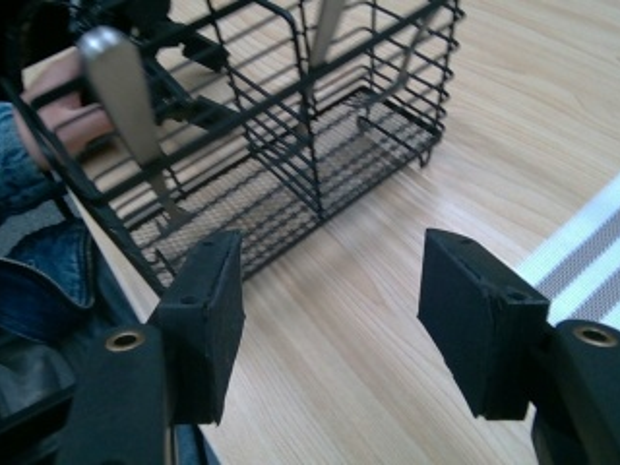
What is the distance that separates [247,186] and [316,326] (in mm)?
122

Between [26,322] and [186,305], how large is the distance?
0.289 metres

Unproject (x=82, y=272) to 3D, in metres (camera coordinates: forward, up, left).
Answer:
(0.354, -0.034, 0.196)

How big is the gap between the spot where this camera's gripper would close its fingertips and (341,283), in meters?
0.148

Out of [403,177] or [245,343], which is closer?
[245,343]

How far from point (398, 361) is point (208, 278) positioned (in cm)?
17.3

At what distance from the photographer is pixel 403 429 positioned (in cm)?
20.8

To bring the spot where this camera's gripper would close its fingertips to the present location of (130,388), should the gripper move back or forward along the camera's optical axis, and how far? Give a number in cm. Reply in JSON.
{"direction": "back", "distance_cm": 5.6}

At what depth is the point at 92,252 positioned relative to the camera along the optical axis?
14.68 inches

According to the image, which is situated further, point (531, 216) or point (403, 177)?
point (403, 177)

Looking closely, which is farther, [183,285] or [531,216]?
[531,216]

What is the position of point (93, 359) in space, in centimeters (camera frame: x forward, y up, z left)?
(6.1, -1.9, 3.2)

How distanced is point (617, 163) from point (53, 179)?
41.5 cm

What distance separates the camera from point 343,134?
0.330 metres

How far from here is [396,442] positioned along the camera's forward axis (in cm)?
20.5

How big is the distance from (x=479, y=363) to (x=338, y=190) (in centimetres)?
23.0

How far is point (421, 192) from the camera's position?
29.1 cm

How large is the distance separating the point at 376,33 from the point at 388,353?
16.0 cm

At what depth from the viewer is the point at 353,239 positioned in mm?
275

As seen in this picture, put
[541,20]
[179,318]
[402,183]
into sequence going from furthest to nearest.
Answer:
[541,20] → [402,183] → [179,318]

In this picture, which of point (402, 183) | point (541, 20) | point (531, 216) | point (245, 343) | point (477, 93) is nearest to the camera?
point (245, 343)

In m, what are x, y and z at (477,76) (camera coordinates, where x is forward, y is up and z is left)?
(0.356, 0.131, -0.140)

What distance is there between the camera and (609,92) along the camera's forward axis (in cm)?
32.7

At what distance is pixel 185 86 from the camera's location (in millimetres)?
390

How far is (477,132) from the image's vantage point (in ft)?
1.043

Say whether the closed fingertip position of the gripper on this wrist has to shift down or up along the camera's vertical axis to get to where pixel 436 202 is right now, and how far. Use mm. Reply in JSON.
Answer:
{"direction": "up", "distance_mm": 29}

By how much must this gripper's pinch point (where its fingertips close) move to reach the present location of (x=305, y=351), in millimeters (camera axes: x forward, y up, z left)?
(123, -58, 8)
